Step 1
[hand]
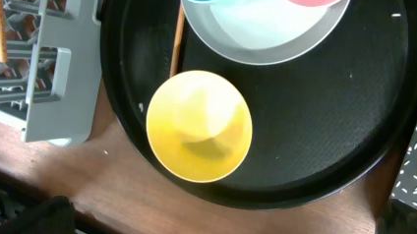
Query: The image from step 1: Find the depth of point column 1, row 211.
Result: 0.497 meters
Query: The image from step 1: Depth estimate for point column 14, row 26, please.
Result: 0.455 meters
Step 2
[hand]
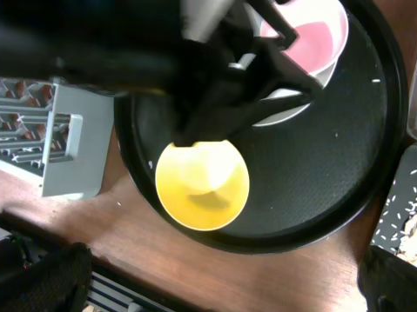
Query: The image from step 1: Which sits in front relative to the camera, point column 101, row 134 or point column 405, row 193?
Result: Point column 405, row 193
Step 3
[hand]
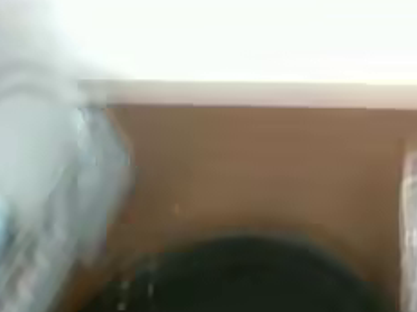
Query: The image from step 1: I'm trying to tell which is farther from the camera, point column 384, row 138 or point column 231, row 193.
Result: Point column 231, row 193
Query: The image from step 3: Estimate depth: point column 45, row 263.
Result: 0.627 meters
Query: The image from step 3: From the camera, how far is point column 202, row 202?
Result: 0.732 meters
